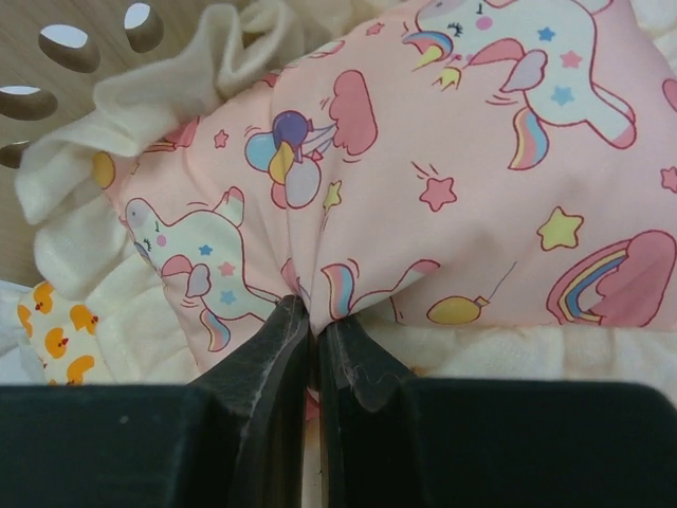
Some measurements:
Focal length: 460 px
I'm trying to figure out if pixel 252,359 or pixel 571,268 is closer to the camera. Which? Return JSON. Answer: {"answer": "pixel 252,359"}
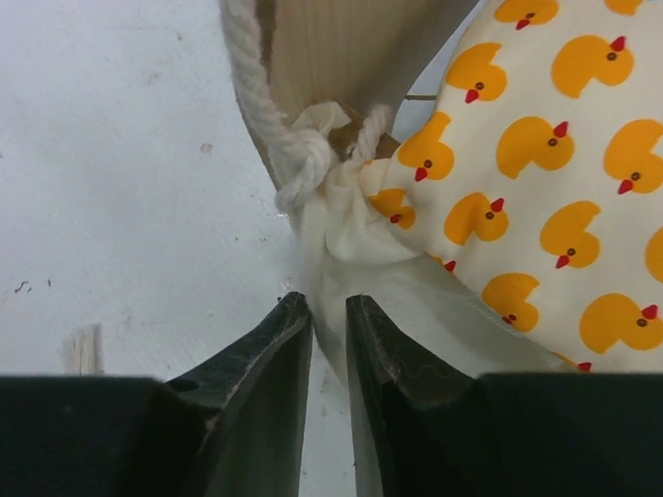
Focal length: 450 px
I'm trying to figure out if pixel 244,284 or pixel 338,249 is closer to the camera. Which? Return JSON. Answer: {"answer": "pixel 338,249"}
